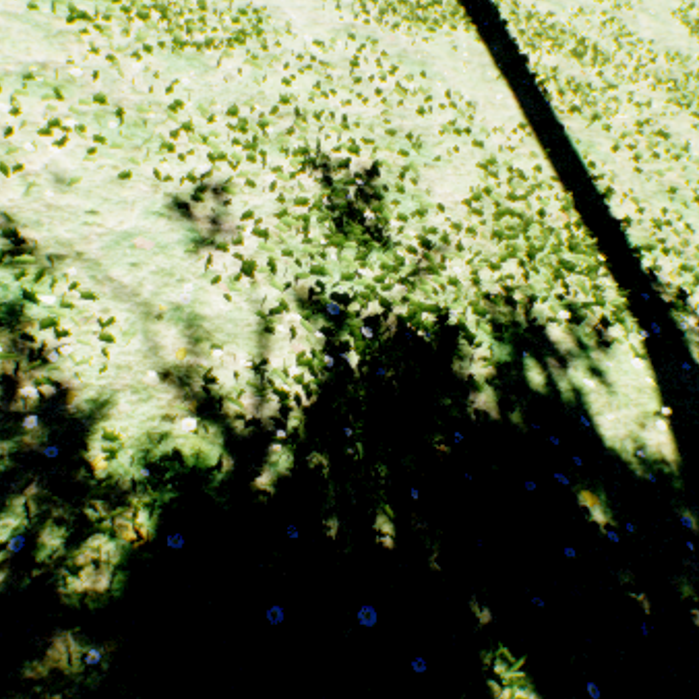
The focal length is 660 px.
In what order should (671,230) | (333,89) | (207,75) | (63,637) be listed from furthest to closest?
(671,230), (333,89), (207,75), (63,637)

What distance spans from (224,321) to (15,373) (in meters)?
1.26

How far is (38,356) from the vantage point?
3608 millimetres

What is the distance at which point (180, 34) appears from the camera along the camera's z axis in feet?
20.6

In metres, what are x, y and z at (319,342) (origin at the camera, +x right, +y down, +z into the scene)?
(-0.20, -0.06, 4.37)

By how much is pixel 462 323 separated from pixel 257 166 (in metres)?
2.14

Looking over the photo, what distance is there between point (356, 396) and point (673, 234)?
4682 mm

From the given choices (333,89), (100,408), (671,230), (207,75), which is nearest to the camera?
(100,408)

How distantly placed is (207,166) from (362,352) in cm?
202

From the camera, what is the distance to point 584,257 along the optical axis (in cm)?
604

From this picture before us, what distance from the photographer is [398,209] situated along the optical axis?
5646mm

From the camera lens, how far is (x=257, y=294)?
175 inches

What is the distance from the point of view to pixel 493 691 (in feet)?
10.9

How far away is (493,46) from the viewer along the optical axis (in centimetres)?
895

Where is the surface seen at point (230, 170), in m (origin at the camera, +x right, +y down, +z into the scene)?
(-0.97, -1.46, 5.23)

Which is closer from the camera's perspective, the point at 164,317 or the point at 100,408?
the point at 100,408

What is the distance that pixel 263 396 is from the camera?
393 centimetres

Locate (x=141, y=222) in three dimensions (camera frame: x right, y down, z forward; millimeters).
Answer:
(-1458, -898, 4526)

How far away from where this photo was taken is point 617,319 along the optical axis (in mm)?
5624

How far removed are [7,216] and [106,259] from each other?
0.68 meters

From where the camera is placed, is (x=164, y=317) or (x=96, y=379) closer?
(x=96, y=379)

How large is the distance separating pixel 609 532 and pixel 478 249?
8.30 ft

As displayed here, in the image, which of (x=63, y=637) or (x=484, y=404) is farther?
(x=484, y=404)
